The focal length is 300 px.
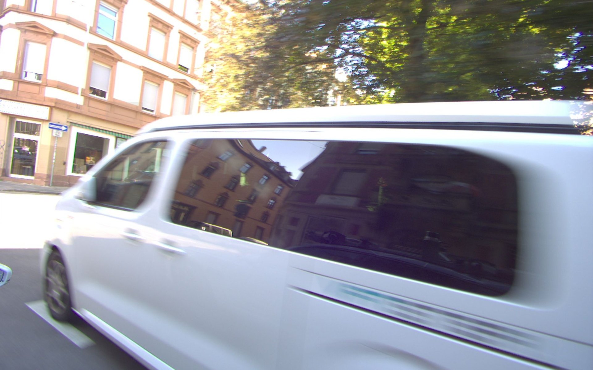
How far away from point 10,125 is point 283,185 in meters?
20.2

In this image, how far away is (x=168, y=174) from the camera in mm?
2081

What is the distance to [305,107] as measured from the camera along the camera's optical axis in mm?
1541

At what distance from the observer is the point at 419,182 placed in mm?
1218

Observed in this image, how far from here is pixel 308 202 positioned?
54.9 inches

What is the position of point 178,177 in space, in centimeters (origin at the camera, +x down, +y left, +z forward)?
(-10, 80, 203)

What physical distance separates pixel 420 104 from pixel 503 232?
0.55 m

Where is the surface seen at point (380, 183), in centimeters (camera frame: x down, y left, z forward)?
(-4, -37, 136)

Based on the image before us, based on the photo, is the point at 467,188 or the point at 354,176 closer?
the point at 467,188

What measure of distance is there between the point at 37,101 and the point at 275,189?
761 inches

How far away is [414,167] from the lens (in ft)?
4.07

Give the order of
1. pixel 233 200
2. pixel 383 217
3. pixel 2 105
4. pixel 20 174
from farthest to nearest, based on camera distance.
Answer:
pixel 20 174
pixel 2 105
pixel 233 200
pixel 383 217

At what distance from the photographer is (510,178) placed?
1.06 m

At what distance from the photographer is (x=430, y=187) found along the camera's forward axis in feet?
3.95

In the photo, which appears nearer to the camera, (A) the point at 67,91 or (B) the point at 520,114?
(B) the point at 520,114

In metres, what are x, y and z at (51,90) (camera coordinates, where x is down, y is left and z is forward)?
(-5.04, 12.52, 15.48)

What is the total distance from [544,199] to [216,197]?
156 centimetres

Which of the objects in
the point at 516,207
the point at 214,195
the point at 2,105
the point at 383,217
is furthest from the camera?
the point at 2,105

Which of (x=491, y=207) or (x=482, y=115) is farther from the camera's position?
(x=482, y=115)

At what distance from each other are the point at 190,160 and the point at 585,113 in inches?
77.6

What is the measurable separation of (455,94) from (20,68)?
68.9 feet

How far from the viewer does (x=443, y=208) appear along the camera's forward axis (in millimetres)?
1149

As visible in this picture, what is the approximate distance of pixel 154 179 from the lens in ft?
6.69
